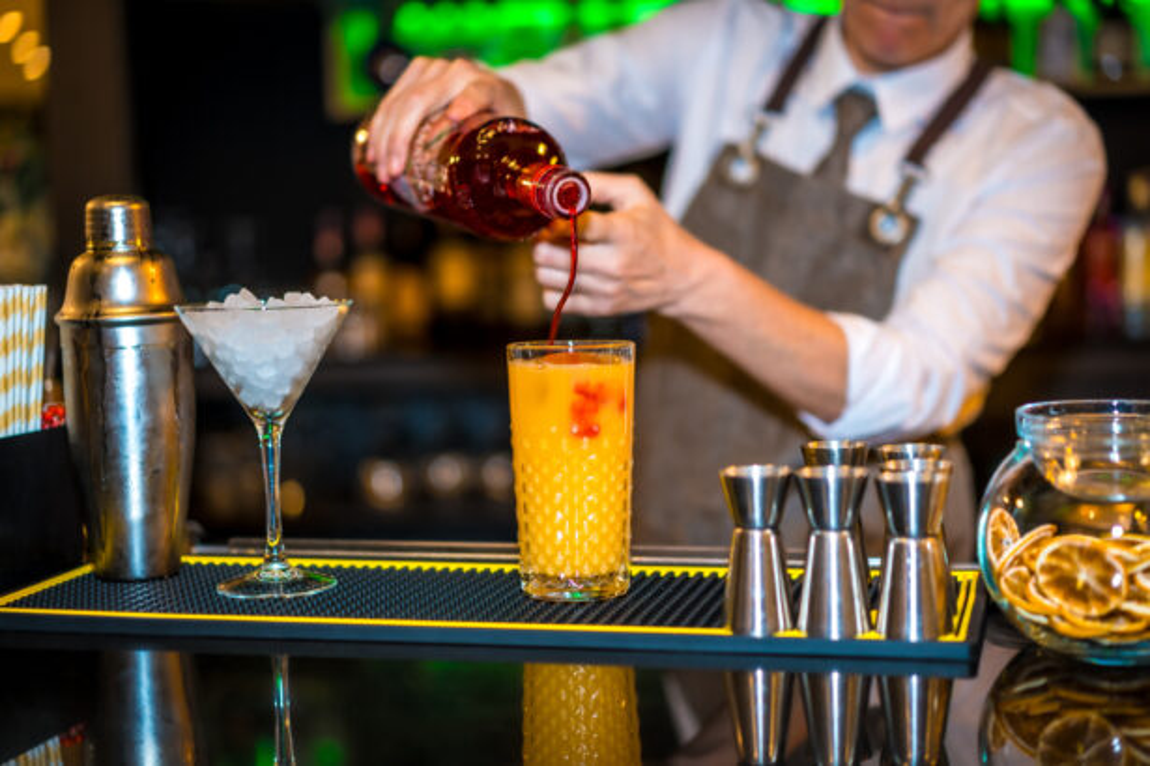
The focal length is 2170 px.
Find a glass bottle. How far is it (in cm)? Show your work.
Location: (481, 176)
Edge pixels: (352, 159), (589, 189)
Size in the image = √((589 - 352)² + (189 - 159)²) = 239 px
Real size ≈ 16.0 cm
Distance = focal length · real size / size in the image = 2170 · 16.0 / 239 = 145.3 cm
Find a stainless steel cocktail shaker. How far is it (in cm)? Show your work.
Location: (128, 391)
Edge pixels: (113, 197), (139, 578)
Size in the image = √((139 - 113)² + (578 - 197)²) = 382 px
Real size ≈ 24.3 cm
Distance = focal length · real size / size in the image = 2170 · 24.3 / 382 = 138.0 cm
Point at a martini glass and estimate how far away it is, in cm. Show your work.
Location: (266, 395)
Edge pixels: (262, 301), (277, 596)
Size in the image = √((277 - 262)² + (596 - 301)²) = 295 px
Real size ≈ 18.3 cm
Distance = focal length · real size / size in the image = 2170 · 18.3 / 295 = 134.6 cm
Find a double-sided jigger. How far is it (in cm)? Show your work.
Location: (915, 550)
Edge pixels: (915, 460), (915, 639)
Size in the image = 639 - 460 = 179 px
Real size ≈ 9.8 cm
Distance = focal length · real size / size in the image = 2170 · 9.8 / 179 = 118.8 cm
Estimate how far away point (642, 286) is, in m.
1.559
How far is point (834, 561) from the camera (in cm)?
118.7
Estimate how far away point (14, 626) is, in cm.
129.5
